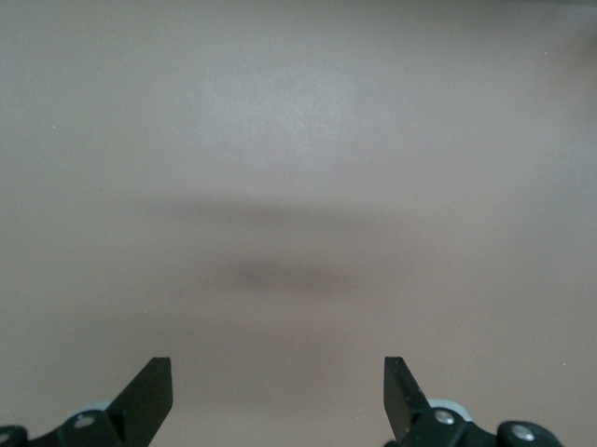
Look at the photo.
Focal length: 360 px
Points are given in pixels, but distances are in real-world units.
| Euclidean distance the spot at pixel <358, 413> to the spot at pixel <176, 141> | 50.7 centimetres. |
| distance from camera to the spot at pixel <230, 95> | 47.1 centimetres. |
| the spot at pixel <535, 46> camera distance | 46.9 centimetres. |
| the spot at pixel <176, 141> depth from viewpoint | 48.3 centimetres. |
